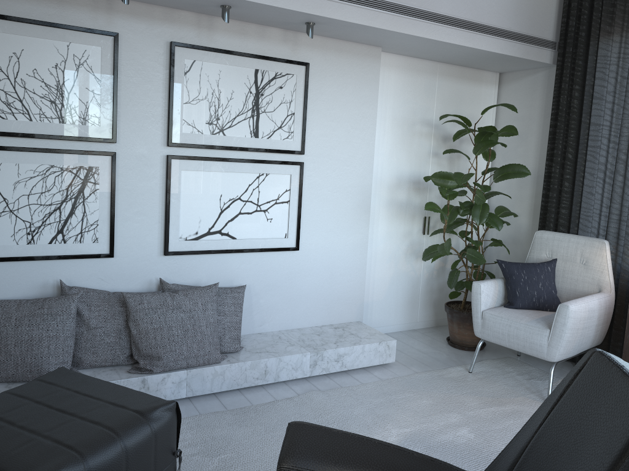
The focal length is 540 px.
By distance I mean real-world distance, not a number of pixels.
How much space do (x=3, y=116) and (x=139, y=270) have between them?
3.11 feet

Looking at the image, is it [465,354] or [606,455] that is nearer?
[606,455]

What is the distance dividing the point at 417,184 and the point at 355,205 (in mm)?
595

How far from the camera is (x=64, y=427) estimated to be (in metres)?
1.57

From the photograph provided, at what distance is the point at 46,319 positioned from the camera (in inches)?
94.1

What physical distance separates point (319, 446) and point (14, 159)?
1.89 meters

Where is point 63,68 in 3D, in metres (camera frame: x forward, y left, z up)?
(2.49, 1.15, 0.66)

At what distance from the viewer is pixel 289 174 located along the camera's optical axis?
313 centimetres

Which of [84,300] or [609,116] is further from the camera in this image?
[609,116]

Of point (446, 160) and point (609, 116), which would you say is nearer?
point (609, 116)

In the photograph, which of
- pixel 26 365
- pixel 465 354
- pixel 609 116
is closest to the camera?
pixel 26 365

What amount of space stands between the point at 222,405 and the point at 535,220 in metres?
2.45

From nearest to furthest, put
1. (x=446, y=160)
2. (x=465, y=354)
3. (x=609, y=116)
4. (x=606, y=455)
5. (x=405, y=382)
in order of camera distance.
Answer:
(x=606, y=455), (x=405, y=382), (x=609, y=116), (x=465, y=354), (x=446, y=160)

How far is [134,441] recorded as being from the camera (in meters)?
1.59

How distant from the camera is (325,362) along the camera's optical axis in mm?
2960

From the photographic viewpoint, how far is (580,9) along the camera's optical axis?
3348mm

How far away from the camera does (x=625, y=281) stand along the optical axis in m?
3.09

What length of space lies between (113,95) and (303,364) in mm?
1666

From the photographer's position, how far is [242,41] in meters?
2.92

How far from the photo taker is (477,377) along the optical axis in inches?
121

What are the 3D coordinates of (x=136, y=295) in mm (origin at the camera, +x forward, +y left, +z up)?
(2583, 847, -388)

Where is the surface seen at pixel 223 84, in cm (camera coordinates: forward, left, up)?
(287, 48, 68)

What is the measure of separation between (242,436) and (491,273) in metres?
1.98
